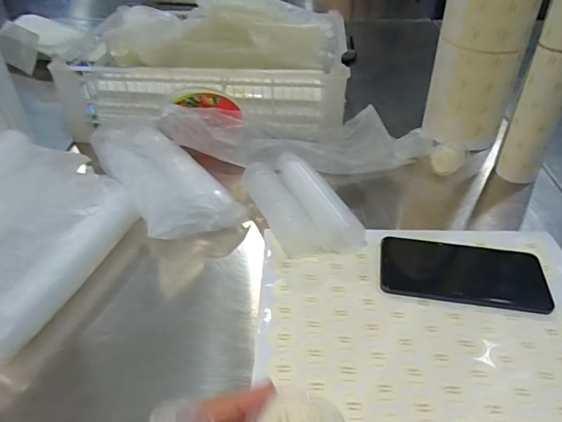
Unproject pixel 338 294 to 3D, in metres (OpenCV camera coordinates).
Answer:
(0.057, 0.082, 0.434)

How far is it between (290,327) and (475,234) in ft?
0.764

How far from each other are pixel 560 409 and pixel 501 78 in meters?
0.396

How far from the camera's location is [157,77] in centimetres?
60.0

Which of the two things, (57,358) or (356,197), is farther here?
(356,197)

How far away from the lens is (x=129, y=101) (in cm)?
62.7

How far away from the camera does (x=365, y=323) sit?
403 mm

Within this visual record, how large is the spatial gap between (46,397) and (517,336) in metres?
0.427

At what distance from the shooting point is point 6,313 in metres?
0.377

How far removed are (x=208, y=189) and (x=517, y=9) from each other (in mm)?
413

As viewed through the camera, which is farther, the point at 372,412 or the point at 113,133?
the point at 113,133

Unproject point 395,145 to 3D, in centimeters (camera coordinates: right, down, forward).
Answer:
(16.4, -9.4, 62.8)

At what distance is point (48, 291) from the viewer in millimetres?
404

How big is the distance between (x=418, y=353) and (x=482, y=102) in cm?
36.8

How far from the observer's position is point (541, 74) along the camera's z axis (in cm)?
48.4

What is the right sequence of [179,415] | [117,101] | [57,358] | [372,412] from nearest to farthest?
[179,415] < [372,412] < [57,358] < [117,101]

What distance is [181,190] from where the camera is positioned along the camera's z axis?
20.42 inches

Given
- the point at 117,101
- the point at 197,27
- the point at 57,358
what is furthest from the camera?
the point at 197,27

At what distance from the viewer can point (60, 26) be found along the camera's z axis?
901 millimetres

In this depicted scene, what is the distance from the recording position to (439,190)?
0.585 m

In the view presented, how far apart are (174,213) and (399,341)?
25.8 centimetres

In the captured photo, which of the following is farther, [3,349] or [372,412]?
[3,349]

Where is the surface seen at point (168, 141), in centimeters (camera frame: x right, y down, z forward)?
(-15.0, -9.2, 59.0)
